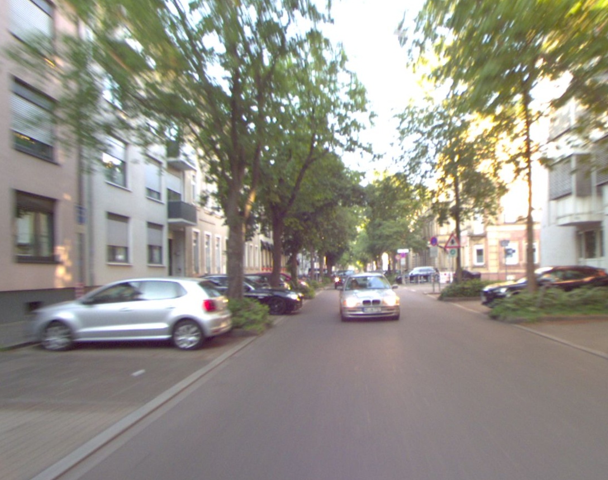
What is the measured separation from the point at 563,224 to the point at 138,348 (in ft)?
64.6

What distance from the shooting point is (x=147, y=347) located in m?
11.1

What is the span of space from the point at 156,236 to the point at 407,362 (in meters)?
18.0

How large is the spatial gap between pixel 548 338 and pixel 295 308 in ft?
29.0

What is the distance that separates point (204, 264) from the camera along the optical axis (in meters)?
31.3

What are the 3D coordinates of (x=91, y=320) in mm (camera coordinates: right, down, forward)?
(-3954, 1559, 10022)

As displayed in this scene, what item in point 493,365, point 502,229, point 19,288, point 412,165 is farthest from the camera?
point 502,229

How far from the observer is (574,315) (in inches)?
521

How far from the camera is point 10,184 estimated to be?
560 inches

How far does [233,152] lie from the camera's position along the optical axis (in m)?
12.8

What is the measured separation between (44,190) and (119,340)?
25.3 feet

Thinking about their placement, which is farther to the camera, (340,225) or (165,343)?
(340,225)

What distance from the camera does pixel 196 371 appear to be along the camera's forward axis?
857cm

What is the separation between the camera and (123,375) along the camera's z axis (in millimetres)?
8186

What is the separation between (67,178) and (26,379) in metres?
10.3

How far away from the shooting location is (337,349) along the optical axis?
10.3 metres

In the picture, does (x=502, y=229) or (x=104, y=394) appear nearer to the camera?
(x=104, y=394)

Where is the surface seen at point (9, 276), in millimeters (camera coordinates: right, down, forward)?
(-7490, 1001, 13922)

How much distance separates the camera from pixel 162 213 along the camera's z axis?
24756 mm

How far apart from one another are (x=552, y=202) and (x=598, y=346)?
19042 mm

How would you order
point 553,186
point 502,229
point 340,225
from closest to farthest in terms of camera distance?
point 553,186 < point 340,225 < point 502,229

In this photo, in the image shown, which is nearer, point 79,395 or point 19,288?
point 79,395

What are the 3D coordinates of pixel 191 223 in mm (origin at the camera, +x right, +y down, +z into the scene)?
(-5528, -738, 26733)
